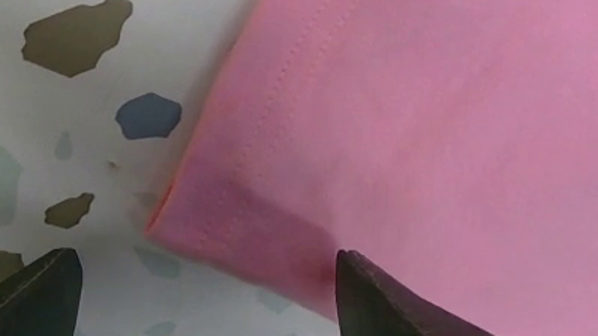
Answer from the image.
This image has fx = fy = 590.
Q1. I'm aiming for the pink cloth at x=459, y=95: left or right from here?
Options: left | right
A1. right

Q2. Tell me how much farther the gripper must advance to line up with the pink cloth.
Options: 23 mm | 41 mm
A2. 41 mm

